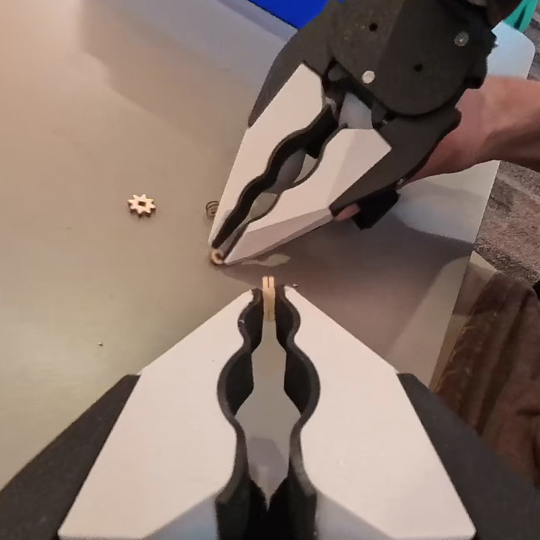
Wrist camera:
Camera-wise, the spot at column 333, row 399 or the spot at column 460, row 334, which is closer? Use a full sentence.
Comparing the spot at column 333, row 399 and the spot at column 460, row 334, the smaller distance from the camera belongs to the spot at column 333, row 399.
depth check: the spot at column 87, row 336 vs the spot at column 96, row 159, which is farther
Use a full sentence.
Given the spot at column 87, row 336 and the spot at column 96, row 159, the farther one from the lens is the spot at column 96, row 159.
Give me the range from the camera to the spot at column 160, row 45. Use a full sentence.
Along the camera's viewing axis, the spot at column 160, row 45 is 360 mm out.
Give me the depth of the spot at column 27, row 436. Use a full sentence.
From the viewpoint of this photo, the spot at column 27, row 436 is 169 mm away.
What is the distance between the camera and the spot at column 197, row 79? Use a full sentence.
From the lens, the spot at column 197, row 79 is about 348 mm away.
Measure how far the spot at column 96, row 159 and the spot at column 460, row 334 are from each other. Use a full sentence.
The distance separating the spot at column 96, row 159 and the spot at column 460, row 334 is roughly 294 mm.
